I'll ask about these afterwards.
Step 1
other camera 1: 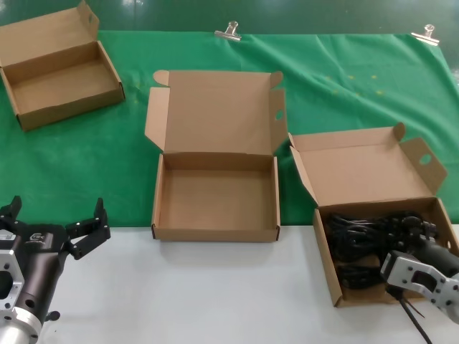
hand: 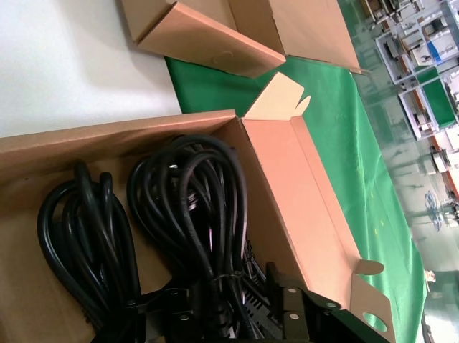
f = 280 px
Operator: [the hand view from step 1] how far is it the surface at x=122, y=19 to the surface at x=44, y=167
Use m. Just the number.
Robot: 0.158
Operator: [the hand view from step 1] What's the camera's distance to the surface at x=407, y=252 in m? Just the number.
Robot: 0.600
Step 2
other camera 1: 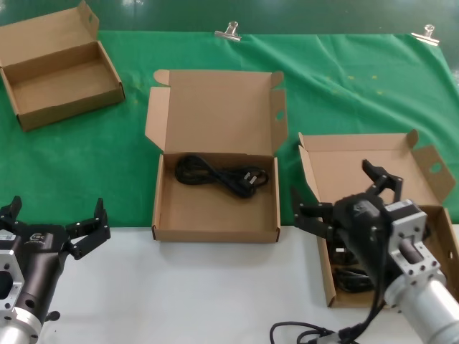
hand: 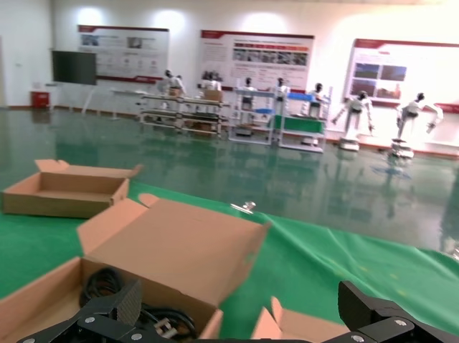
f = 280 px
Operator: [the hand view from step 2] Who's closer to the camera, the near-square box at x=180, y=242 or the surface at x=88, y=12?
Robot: near-square box at x=180, y=242
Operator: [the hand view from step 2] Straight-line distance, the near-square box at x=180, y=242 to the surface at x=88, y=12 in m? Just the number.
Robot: 7.860
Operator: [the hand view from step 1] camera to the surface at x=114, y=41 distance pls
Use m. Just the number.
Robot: 0.229
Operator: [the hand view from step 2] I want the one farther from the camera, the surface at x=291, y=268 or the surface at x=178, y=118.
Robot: surface at x=178, y=118
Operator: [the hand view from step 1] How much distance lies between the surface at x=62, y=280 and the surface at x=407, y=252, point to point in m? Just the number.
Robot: 0.665
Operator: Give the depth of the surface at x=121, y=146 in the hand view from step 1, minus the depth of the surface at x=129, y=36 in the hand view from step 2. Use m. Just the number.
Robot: -6.221
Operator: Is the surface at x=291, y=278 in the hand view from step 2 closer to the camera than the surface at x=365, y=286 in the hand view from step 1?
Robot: No
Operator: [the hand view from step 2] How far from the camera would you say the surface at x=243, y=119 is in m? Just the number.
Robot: 5.733
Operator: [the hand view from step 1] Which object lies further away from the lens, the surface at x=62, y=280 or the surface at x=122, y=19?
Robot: surface at x=122, y=19
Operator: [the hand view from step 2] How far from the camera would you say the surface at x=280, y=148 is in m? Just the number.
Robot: 5.124
